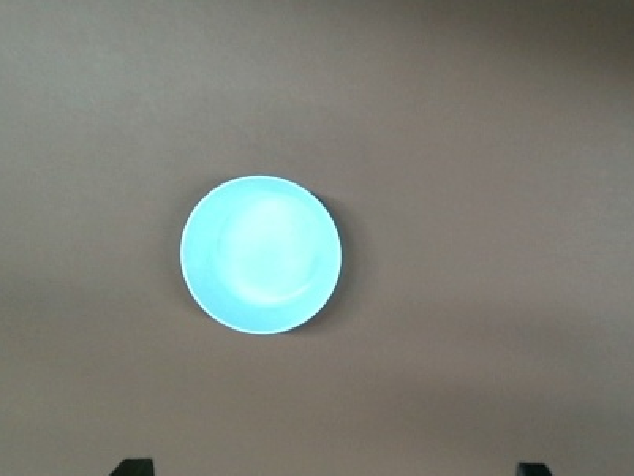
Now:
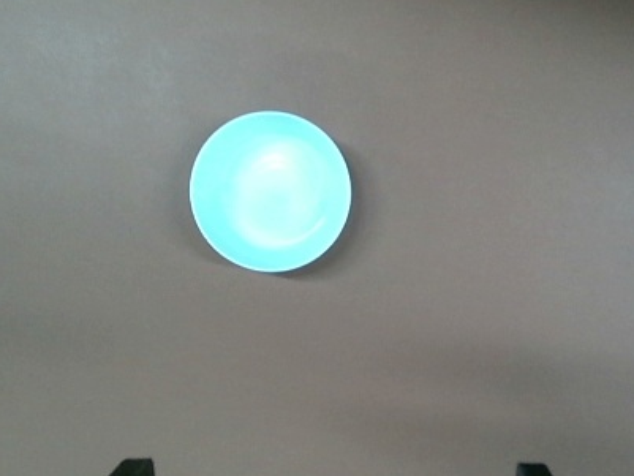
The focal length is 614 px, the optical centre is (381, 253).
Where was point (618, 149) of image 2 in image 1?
[615, 201]
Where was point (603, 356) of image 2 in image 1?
[598, 408]
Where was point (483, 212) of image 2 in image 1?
[476, 266]
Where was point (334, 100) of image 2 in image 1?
[325, 155]
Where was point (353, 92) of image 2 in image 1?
[344, 147]
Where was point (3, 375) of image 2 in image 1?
[4, 427]
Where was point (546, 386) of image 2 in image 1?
[540, 438]
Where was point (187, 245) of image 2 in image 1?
[181, 301]
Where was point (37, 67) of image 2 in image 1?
[30, 126]
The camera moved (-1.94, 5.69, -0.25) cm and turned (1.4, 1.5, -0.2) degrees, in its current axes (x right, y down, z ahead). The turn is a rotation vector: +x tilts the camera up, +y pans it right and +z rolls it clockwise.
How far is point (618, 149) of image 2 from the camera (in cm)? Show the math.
Match in image 1: (615, 201)
Lens distortion: small
Without the rotation = (615, 201) rotated by (-1.4, -1.5, 0.2) degrees = (597, 217)
Disparity in y = 217 - 149 = 68 px
Pixels from centre = 217 - 253 = -36 px
Depth = (focal length * move down - pixels from centre * move ahead) / disparity = (614 * 5.69 - (-36) * (-0.25)) / 68 = (3493.66 - 9) / 68 = 3484.66 / 68 = 51.2 cm
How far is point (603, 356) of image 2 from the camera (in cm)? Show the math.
Match in image 1: (598, 408)
Lens distortion: small
Without the rotation = (598, 408) rotated by (-1.4, -1.5, 0.2) degrees = (581, 423)
Disparity in y = 423 - 356 = 67 px
Pixels from centre = 423 - 253 = 170 px
Depth = (focal length * move down - pixels from centre * move ahead) / disparity = (614 * 5.69 - 170 * (-0.25)) / 67 = (3493.66 - (-42.5)) / 67 = 3536.16 / 67 = 52.8 cm
